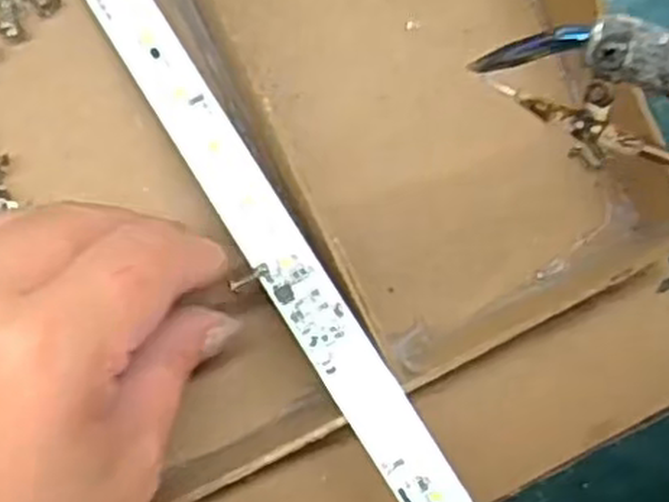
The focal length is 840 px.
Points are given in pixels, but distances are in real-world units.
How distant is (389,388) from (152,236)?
8.4 centimetres

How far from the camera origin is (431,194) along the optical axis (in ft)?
0.919

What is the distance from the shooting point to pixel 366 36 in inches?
11.01

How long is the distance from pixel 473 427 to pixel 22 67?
185 millimetres

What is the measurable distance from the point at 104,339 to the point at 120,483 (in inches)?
1.60

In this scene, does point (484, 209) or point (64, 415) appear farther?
point (484, 209)

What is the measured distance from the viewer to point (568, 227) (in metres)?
0.287

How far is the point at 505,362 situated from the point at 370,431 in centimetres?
6.9

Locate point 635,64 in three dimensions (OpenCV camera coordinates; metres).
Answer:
(0.064, -0.039, 0.184)

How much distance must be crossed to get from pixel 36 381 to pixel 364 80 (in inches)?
6.11

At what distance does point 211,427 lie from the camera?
0.868ft

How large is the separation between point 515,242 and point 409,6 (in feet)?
0.278

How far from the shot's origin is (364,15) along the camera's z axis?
0.280 m

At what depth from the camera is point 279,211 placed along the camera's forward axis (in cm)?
25.2

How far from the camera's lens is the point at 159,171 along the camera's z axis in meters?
0.268

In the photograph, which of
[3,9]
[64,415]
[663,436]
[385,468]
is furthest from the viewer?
[663,436]

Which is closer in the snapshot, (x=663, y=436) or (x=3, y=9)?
(x=3, y=9)

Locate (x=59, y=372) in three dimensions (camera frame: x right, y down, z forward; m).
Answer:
(-0.053, 0.024, 0.162)

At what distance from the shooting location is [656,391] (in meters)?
0.286

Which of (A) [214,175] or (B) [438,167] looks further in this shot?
(B) [438,167]

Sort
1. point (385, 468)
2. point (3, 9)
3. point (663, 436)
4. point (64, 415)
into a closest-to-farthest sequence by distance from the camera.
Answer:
point (64, 415)
point (385, 468)
point (3, 9)
point (663, 436)

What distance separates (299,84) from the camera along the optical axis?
0.273 m

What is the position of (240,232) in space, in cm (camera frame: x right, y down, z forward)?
(-2.8, -0.5, 25.0)
